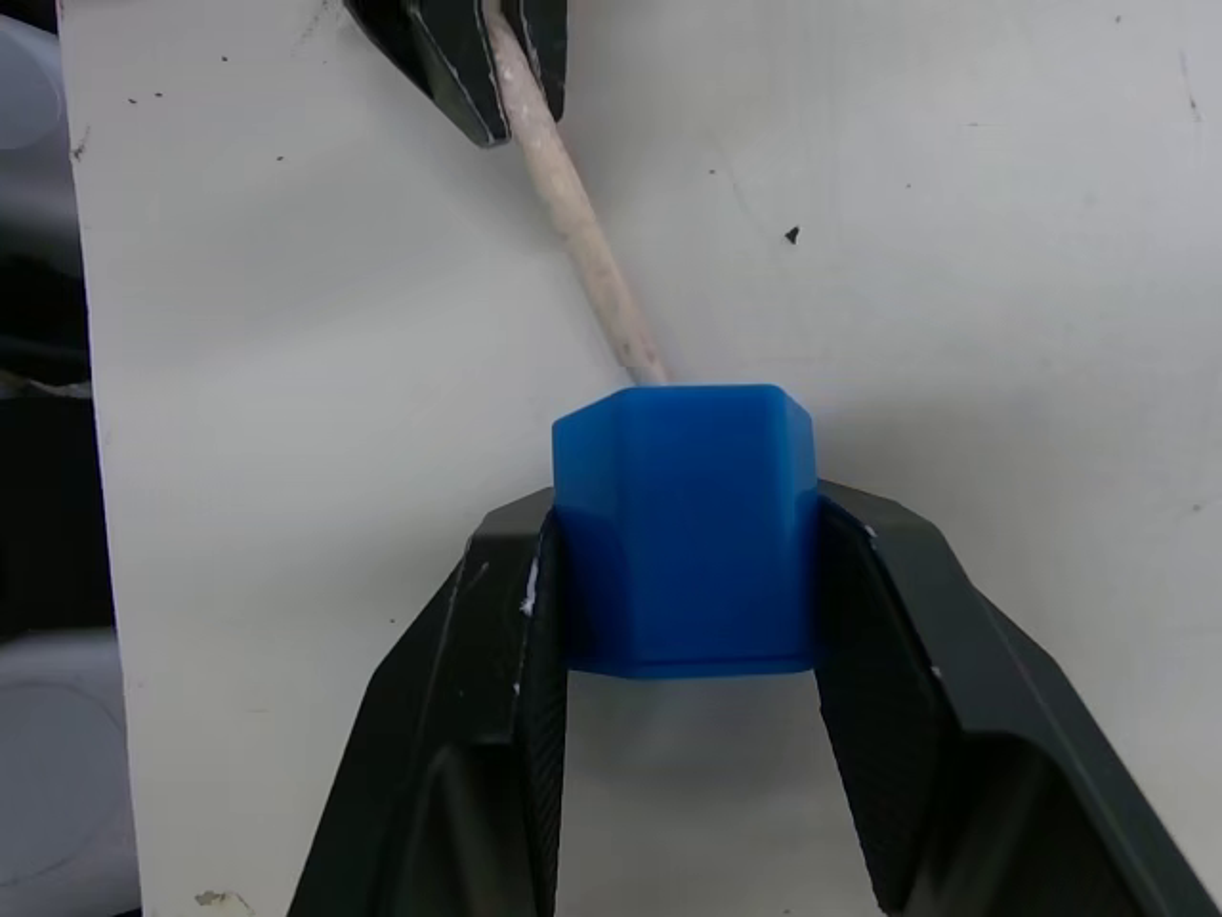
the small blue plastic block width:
2.8cm
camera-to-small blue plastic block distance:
7.8cm
